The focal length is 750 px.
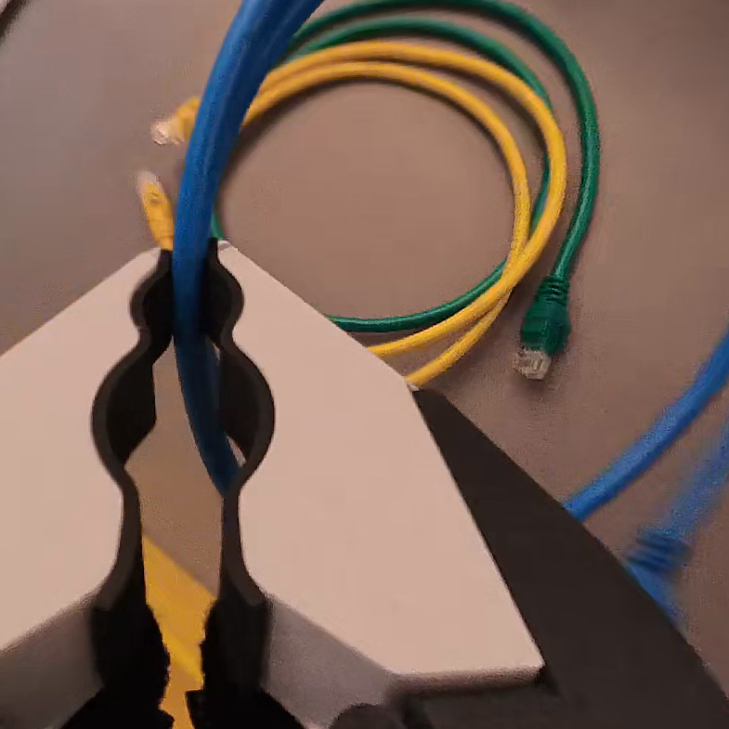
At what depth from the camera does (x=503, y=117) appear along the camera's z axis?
33.6 cm

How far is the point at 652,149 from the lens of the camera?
0.328 metres

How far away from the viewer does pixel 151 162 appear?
348mm

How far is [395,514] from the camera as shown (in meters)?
0.082

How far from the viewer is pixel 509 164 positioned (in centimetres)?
32.5

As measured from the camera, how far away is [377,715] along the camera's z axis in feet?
0.210
